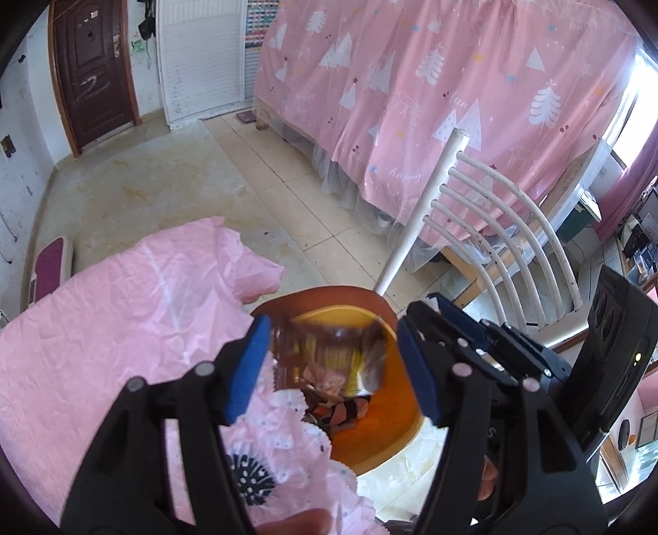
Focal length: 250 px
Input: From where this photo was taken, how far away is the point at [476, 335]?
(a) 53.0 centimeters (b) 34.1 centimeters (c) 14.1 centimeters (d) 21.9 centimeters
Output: c
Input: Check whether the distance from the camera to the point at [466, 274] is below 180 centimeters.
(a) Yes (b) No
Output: a
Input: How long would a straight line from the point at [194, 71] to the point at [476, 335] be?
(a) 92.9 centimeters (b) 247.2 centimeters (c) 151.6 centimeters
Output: b
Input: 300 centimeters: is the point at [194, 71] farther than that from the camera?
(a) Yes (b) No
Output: b
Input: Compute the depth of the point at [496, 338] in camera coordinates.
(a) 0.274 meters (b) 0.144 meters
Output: b
